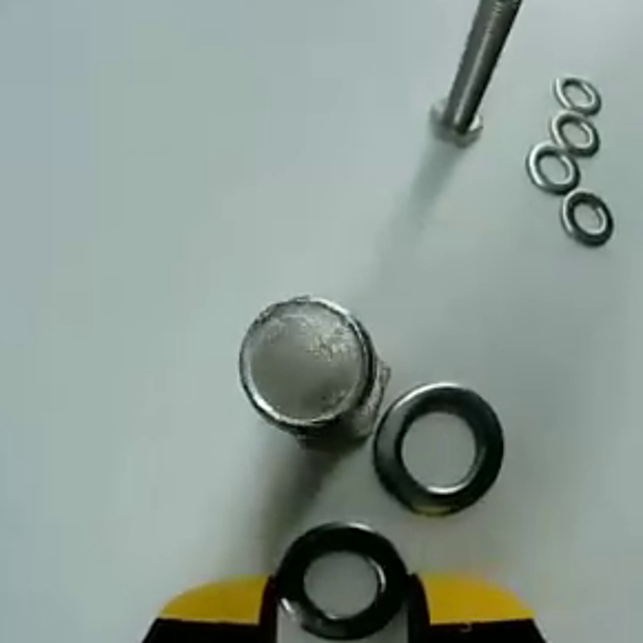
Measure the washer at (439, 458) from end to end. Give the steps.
Real size ≈ 3.6 cm
Opposite edges: (439, 384), (439, 515)
Apparent size = 515 - 384 = 131 px
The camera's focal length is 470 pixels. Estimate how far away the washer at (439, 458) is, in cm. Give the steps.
Depth = focal length * real size / apparent size = 470 * 3.6 / 131 = 12.9 cm
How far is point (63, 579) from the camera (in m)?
0.122
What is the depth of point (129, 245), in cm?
13.1
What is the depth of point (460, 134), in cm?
13.2
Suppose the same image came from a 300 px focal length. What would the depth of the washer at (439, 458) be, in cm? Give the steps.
Depth = focal length * real size / apparent size = 300 * 3.6 / 131 = 8.2 cm
